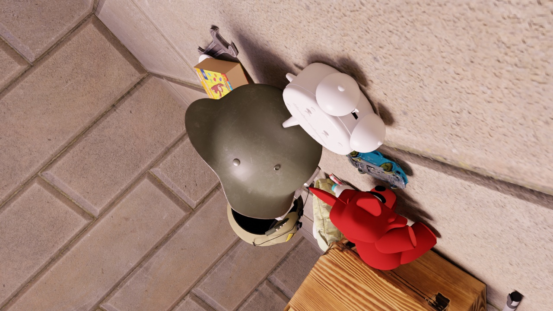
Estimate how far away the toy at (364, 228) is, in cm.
69.2
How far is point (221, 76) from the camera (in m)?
0.832
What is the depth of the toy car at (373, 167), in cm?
59.7
